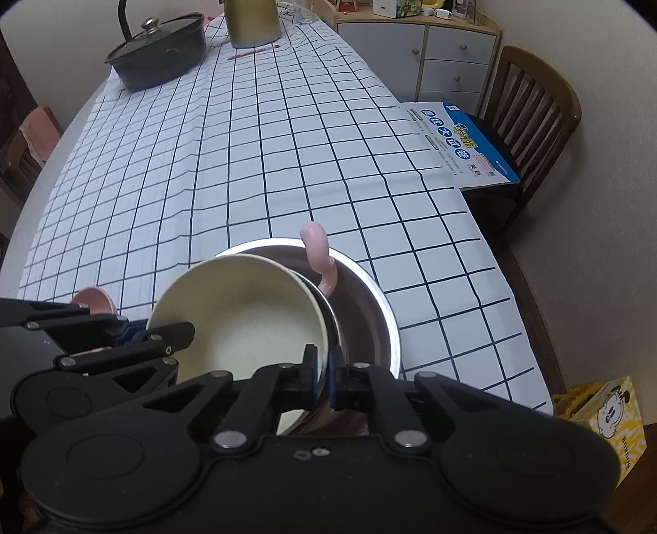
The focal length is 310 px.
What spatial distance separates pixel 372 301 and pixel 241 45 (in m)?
0.785

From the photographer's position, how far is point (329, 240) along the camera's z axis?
12.61 inches

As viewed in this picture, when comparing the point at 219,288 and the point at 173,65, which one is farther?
the point at 173,65

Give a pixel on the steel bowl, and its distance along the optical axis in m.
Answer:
(369, 312), 0.235 m

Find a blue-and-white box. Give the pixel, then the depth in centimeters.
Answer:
[460, 144], 81.2 centimeters

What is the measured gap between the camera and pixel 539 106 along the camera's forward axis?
662 millimetres

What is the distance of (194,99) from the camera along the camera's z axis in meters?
0.495

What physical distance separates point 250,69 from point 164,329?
62.2cm

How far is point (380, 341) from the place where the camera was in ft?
0.730

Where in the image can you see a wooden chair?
(529, 119)

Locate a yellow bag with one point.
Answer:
(608, 419)

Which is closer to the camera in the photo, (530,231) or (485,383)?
(485,383)

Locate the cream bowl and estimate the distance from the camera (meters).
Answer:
(242, 312), 0.192 meters

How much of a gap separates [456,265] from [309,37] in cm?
70.7

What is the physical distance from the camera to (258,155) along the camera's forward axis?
39.1 centimetres

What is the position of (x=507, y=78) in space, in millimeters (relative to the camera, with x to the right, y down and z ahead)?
(641, -698, 745)

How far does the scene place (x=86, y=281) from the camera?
316 mm

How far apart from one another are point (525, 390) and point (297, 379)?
25.3cm

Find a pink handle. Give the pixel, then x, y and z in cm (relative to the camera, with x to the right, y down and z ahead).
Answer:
(320,255), at (-0.2, -1.7, 20.8)

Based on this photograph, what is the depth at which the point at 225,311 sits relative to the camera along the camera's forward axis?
19.1cm

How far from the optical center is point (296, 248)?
253 millimetres

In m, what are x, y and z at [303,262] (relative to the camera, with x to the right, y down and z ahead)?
(-0.016, -0.014, 0.253)

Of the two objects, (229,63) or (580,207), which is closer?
(229,63)
